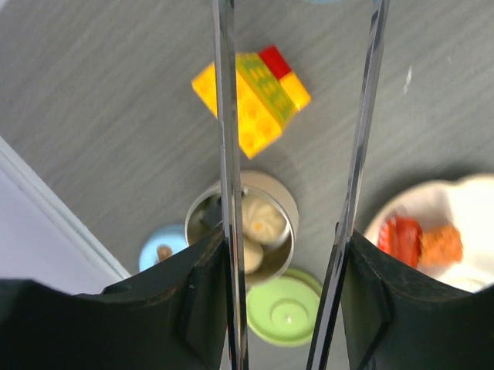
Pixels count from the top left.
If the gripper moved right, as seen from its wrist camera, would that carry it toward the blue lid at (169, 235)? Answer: no
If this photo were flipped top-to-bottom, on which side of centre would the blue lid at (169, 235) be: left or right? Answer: left
